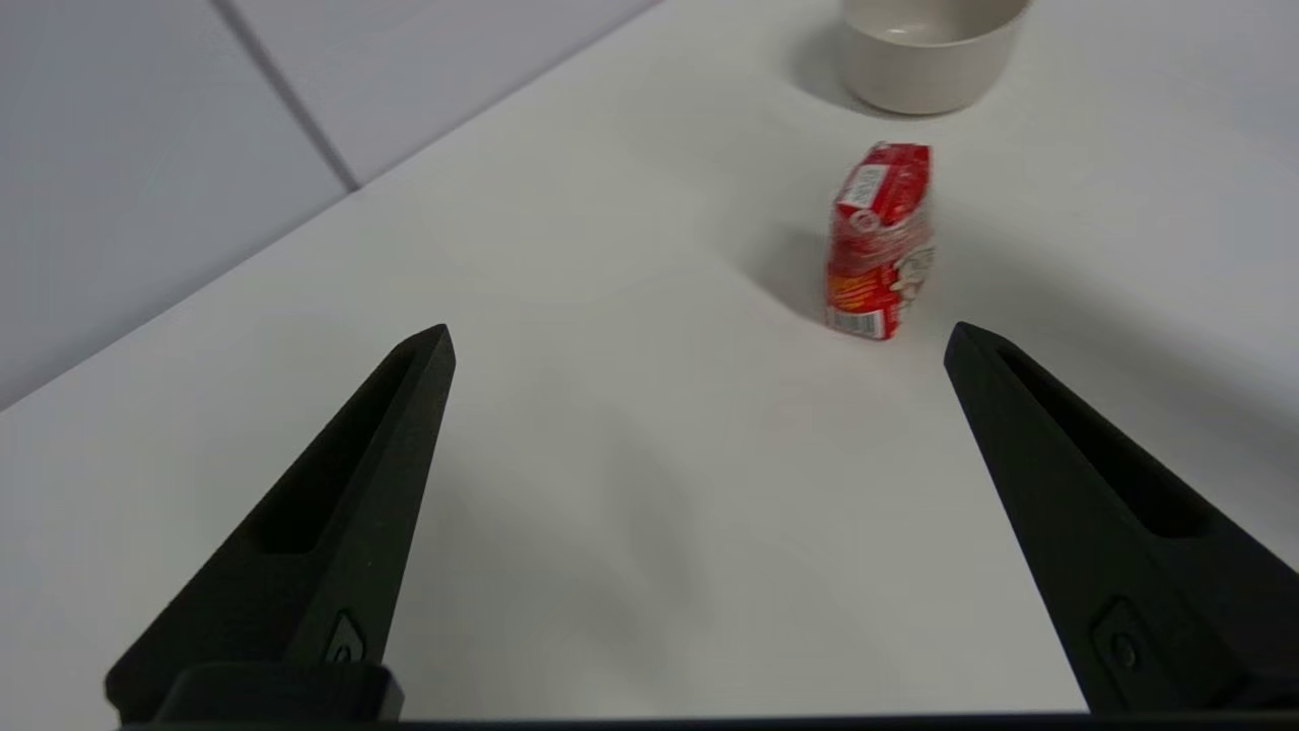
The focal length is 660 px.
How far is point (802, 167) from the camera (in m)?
0.410
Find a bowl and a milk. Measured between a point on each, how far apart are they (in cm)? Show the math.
Bowl: pixel (930, 52), depth ~ 37.8 cm
Milk: pixel (881, 242), depth ~ 28.5 cm
Difference across the image ~ 14.3 cm
Depth difference = 37.8 - 28.5 = 9.3 cm
Total distance = sqrt(difference across the image**2 + depth difference**2) = sqrt(14.3**2 + 9.3**2) = 17.1 cm
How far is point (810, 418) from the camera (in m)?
0.316
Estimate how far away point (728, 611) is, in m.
0.274
